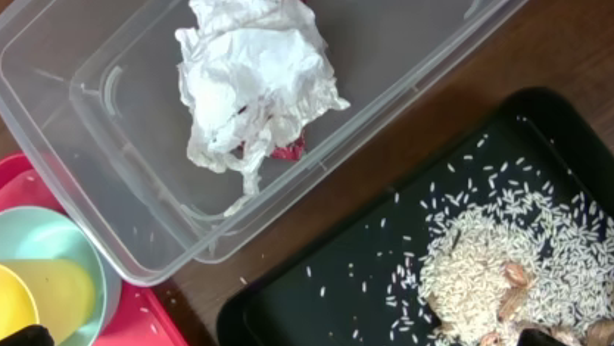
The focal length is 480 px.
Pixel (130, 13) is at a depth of 0.35 metres.
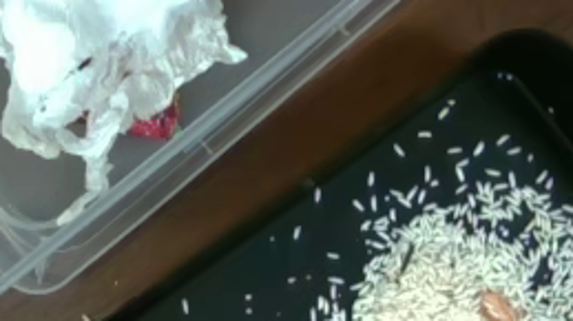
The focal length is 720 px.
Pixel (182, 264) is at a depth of 0.35 metres.
